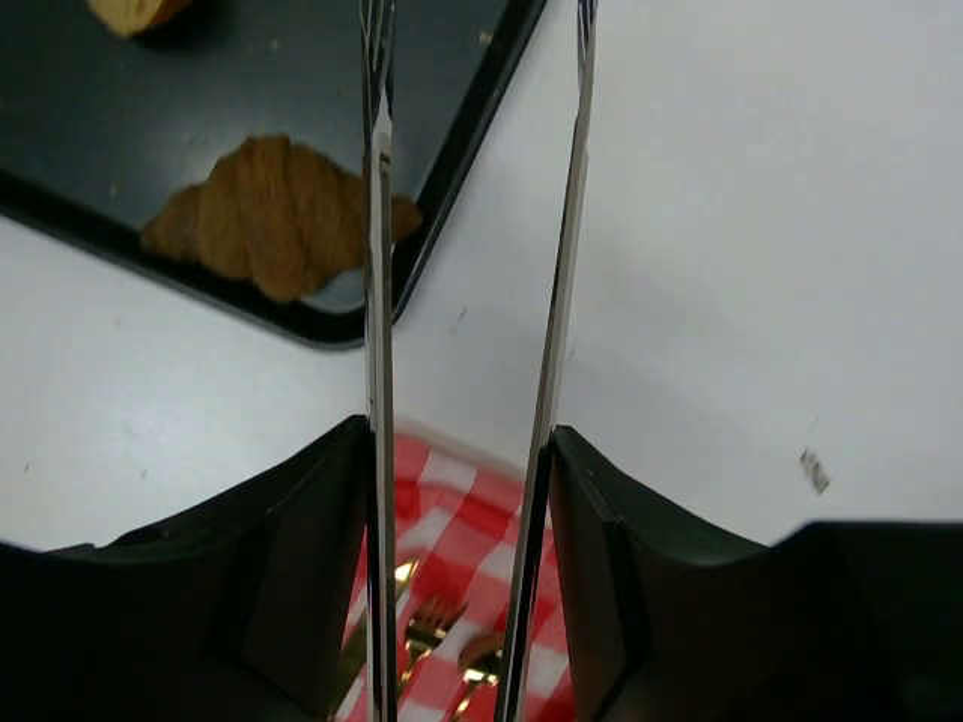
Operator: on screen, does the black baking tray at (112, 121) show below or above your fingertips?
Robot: Above
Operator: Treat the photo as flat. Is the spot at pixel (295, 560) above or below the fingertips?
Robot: Below
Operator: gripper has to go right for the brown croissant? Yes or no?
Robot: No
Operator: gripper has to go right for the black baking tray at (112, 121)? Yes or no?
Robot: No
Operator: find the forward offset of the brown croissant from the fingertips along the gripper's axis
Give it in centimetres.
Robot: 11.9 cm
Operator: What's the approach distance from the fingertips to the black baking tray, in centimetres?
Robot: 17.7 cm
